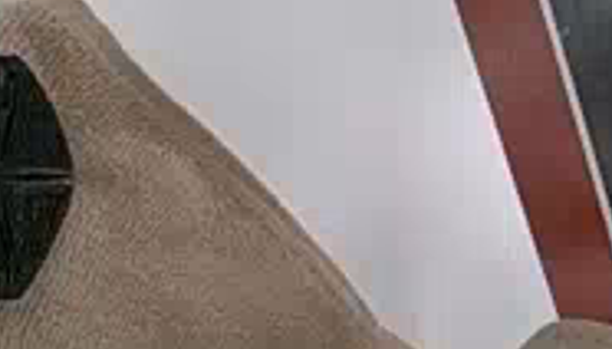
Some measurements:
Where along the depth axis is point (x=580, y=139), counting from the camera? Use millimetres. around 2895 millimetres
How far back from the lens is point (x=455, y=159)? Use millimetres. around 394 millimetres
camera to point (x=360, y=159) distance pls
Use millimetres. around 329 millimetres
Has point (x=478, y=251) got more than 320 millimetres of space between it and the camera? yes
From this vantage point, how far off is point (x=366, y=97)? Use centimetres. around 34.1 centimetres
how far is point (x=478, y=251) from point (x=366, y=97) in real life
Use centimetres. around 11.9 centimetres
